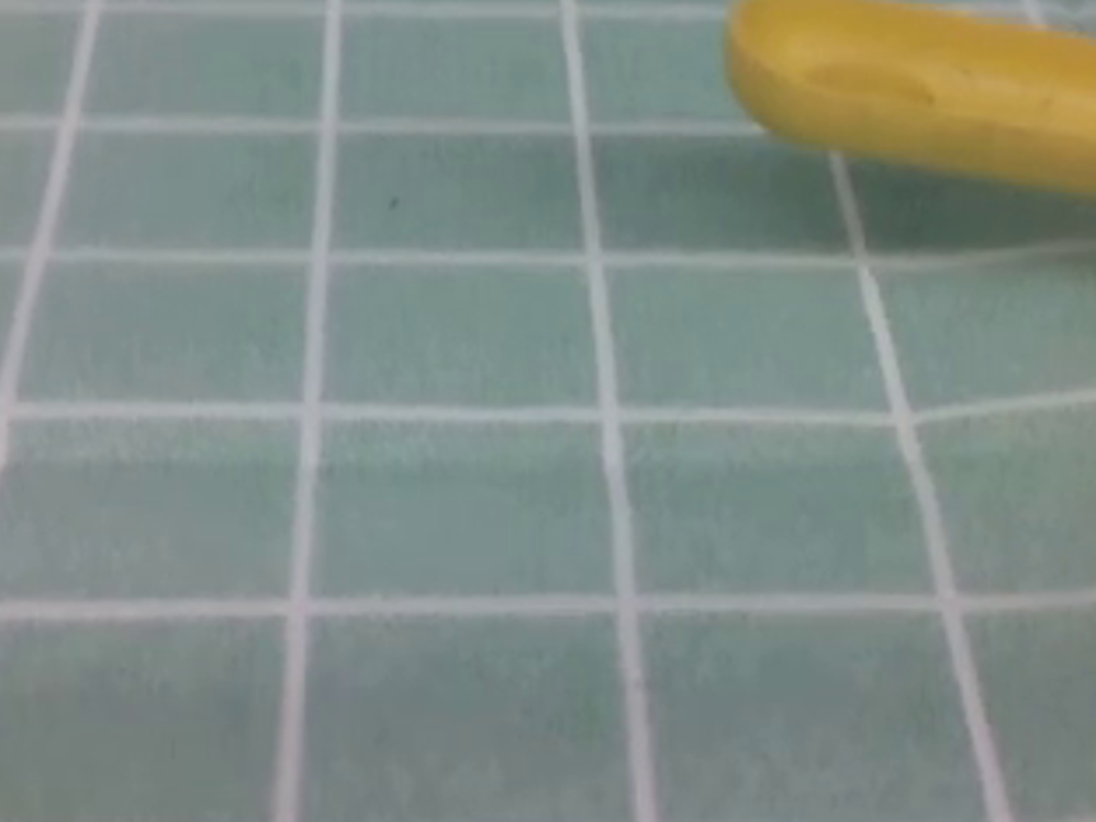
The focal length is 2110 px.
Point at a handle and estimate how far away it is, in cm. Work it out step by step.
Pixel: (845, 71)
Edges: (1046, 183), (1074, 36)
Apparent size = sqrt((1074 - 1046)^2 + (183 - 36)^2) = 150 px
Real size: about 2.6 cm
Depth = focal length * real size / apparent size = 2110 * 2.6 / 150 = 36.6 cm
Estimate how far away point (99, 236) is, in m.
0.411
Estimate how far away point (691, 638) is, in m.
0.341
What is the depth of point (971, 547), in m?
0.361
